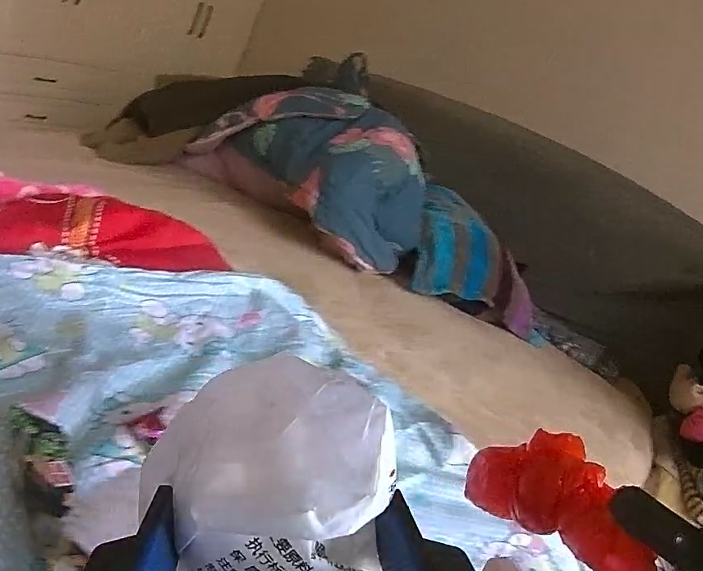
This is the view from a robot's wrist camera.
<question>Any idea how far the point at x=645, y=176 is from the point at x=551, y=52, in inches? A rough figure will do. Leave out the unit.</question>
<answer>26</answer>
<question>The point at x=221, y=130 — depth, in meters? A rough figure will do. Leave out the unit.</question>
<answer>1.45</answer>
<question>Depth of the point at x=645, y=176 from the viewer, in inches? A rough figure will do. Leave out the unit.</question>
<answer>65</answer>
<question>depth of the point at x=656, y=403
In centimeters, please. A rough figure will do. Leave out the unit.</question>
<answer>139</answer>
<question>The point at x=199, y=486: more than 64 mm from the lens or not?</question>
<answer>Yes.</answer>
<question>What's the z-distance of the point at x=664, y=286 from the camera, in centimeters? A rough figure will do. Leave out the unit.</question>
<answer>141</answer>
